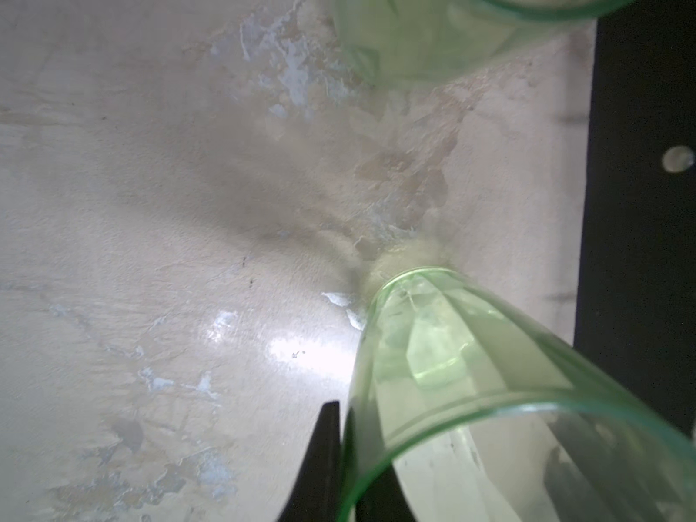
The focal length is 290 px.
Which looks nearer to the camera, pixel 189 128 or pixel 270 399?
pixel 189 128

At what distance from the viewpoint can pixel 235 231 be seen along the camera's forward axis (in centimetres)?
14.2

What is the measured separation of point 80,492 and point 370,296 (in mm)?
190

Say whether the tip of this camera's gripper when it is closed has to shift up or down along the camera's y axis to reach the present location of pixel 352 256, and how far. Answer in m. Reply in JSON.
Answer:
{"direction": "up", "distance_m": 0.051}

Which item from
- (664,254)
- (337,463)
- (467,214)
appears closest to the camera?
(337,463)

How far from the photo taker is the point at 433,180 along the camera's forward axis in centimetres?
14.8

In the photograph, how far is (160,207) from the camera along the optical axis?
0.445 ft

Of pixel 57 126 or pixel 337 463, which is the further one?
pixel 57 126

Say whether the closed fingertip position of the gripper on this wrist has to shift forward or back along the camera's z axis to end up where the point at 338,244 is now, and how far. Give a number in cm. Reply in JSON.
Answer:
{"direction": "forward", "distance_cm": 5.3}

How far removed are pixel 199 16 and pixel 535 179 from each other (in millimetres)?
174

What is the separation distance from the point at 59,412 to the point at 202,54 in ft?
0.594

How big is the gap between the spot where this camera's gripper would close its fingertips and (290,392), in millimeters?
79

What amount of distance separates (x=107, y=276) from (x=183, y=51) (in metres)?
0.103

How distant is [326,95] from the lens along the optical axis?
13.3cm

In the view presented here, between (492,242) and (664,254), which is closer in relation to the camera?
(664,254)

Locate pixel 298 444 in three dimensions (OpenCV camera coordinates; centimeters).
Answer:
(-2.9, 10.1, 17.4)

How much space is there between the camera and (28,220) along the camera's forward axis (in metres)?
0.131

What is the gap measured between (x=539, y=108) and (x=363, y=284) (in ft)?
0.402

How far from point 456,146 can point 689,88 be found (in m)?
0.080

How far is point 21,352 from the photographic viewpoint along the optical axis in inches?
5.65

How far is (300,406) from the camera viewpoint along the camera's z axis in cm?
16.8

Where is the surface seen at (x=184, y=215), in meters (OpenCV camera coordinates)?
(-0.077, -0.020, 0.138)

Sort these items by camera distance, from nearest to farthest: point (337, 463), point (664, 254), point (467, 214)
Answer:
point (337, 463) → point (664, 254) → point (467, 214)

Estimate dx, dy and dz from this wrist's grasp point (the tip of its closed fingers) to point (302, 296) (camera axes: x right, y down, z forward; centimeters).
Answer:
(-2.4, -3.1, 5.7)

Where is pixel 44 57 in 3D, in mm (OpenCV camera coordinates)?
(-124, -78, 118)

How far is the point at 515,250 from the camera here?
0.530 feet

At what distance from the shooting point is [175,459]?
0.167 m
